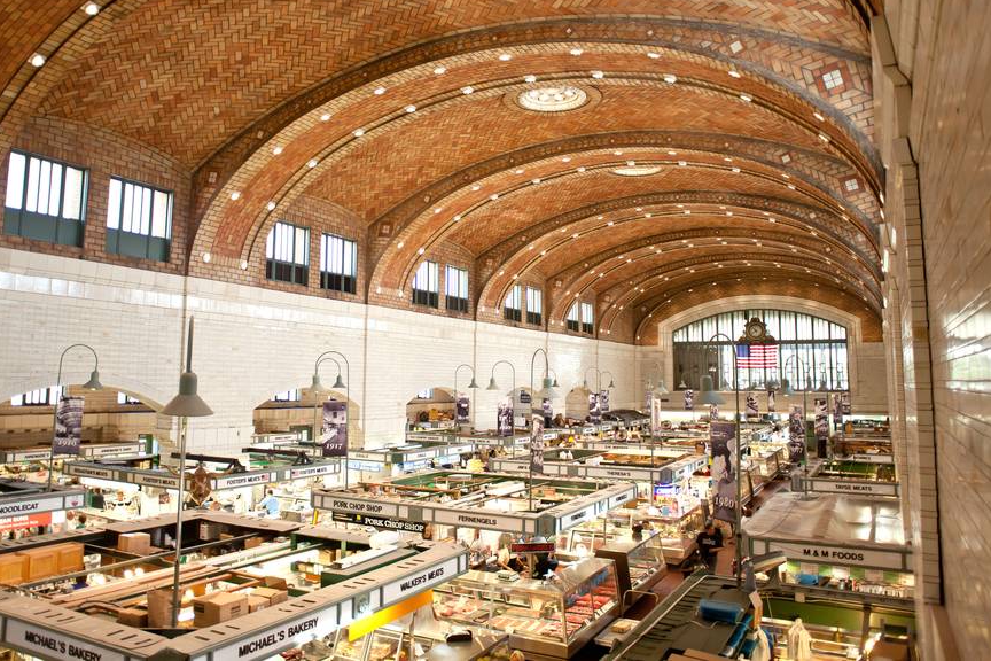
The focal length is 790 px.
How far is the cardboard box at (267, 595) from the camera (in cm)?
553.9
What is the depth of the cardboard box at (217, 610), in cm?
508.2
